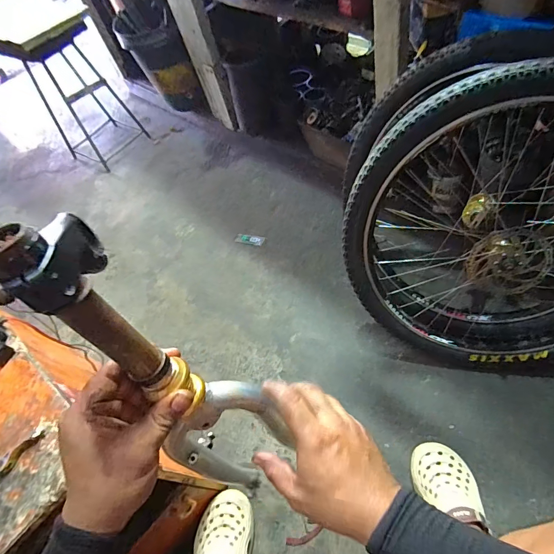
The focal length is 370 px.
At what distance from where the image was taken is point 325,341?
1016 millimetres

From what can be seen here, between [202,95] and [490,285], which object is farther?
[202,95]

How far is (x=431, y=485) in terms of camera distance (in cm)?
71.2

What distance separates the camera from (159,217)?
1.486 m

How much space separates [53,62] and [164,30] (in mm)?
668

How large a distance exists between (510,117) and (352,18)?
0.554 meters

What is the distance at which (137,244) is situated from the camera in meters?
1.440

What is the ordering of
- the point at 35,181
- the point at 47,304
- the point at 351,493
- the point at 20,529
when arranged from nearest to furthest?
the point at 47,304 → the point at 351,493 → the point at 20,529 → the point at 35,181

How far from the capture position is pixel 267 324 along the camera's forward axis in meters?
1.093

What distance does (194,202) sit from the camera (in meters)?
1.500

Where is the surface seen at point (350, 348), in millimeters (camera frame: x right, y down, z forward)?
(207, 201, 995)

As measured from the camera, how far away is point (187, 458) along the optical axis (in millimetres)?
435

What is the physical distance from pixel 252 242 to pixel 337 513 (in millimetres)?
1053

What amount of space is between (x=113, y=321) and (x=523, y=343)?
88.0cm

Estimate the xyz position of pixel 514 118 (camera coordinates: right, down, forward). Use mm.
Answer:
(490, -324, 725)

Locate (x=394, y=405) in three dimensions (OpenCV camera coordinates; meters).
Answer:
(0.302, 0.329, 0.895)

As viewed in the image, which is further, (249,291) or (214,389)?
(249,291)

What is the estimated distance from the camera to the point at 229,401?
0.417 m

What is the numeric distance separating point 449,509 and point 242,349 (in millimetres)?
644

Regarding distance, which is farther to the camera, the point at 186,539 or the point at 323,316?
the point at 323,316

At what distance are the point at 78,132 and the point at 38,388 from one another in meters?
1.545

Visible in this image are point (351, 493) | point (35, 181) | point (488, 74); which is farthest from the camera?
point (35, 181)

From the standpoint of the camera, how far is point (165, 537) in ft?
2.599
